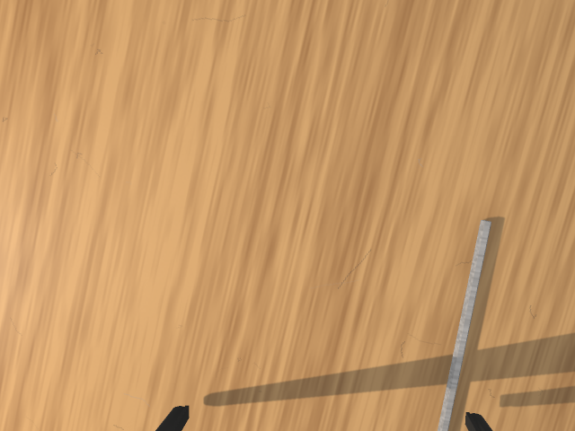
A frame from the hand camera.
Q1. What's the depth to the surface at (456,395)? Give it in centimetres.
A1. 13.7

Q2. What's the depth to the surface at (480,153)? Give it in centimetres.
A2. 12.9

Q3. What's the depth to the surface at (67,272)? Give it in centimetres.
A3. 14.2

Q4. What's the depth to the surface at (552,399)? Give it in centimetres.
A4. 13.5

Q5. What's the depth to the surface at (200,45)? Give it in centimetres.
A5. 13.2

